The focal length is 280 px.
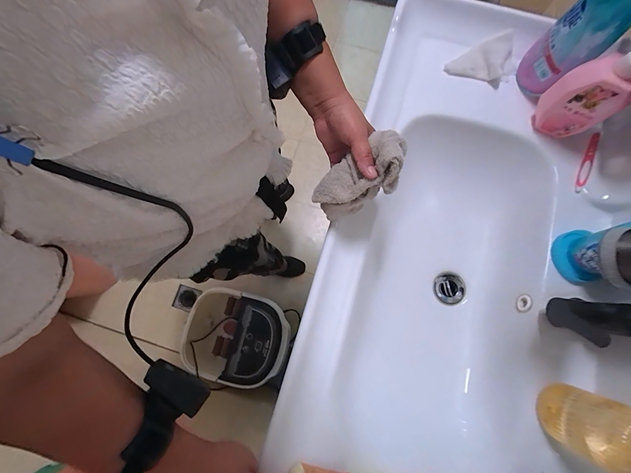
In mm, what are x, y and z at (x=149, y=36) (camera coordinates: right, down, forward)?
(-91, -110, 155)

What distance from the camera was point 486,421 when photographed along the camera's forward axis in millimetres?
450

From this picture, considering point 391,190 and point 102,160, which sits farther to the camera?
point 391,190

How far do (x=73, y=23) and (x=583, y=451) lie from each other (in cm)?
60.8

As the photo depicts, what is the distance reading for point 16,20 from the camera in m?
0.11

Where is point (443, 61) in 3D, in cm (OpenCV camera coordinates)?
(24.2, -33.3, 53.7)

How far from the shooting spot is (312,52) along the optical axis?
339 millimetres

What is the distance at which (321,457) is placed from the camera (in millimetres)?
398

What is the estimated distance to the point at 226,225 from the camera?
393 mm

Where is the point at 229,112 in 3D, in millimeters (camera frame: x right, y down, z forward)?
(-70, -101, 230)

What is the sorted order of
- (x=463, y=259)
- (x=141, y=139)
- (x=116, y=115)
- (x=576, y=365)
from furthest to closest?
(x=463, y=259) > (x=576, y=365) > (x=141, y=139) > (x=116, y=115)

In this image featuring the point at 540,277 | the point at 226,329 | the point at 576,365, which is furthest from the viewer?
the point at 226,329

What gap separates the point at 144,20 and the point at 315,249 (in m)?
1.15

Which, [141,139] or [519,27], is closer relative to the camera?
[141,139]

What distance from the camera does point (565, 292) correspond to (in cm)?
45.2

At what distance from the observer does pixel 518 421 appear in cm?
43.3

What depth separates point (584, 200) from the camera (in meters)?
0.48

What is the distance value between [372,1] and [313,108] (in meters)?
1.64

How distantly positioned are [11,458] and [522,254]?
36.97 inches

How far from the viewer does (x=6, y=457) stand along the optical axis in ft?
1.55

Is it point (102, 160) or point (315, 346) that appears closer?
point (102, 160)

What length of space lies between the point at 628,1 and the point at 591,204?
0.909 feet

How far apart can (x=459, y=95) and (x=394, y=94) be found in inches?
5.06
